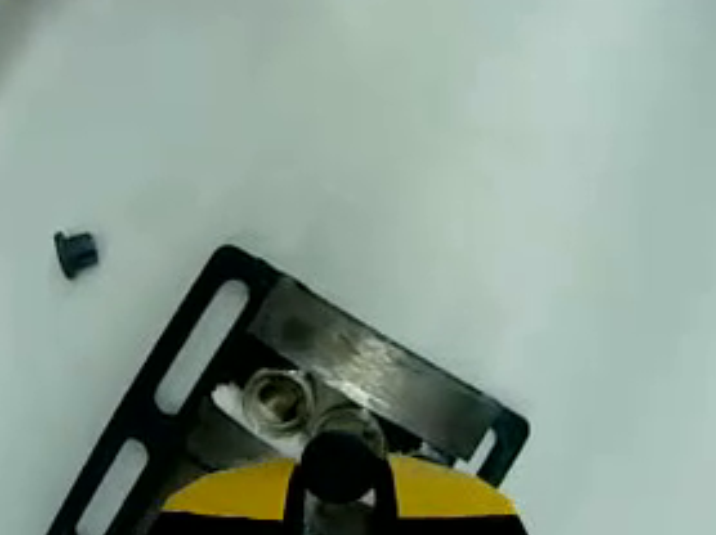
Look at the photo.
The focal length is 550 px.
<question>How far into the scene is the held stopper located at (343,459), counting from the camera (m)? Roughly is fine.</question>
<answer>Along the camera's viewing axis, the held stopper located at (343,459) is 0.12 m out.</answer>
<question>Which one is deeper in the image, the point at (300,433) or the point at (158,140)?</question>
<answer>In terms of distance to the camera, between the point at (158,140) and the point at (300,433) the larger belongs to the point at (158,140).</answer>
<question>What's the camera's distance to the point at (148,137) (m)? Roughly is fine.</question>
<answer>The point at (148,137) appears at a camera distance of 0.20 m.</answer>
<question>Quick one: depth of the point at (191,248) (m)? Roughly is fine.</question>
<answer>From where the picture was taken, the point at (191,248) is about 0.20 m away.</answer>
<question>Is the point at (688,261) in excess of 0.5 m from the lens?</question>
<answer>nope</answer>
<question>Tell me how far into the scene the point at (686,173) sits, measured from the camera. (in m) Roughly is fine.</question>
<answer>Seen from the camera, the point at (686,173) lies at a depth of 0.22 m.</answer>
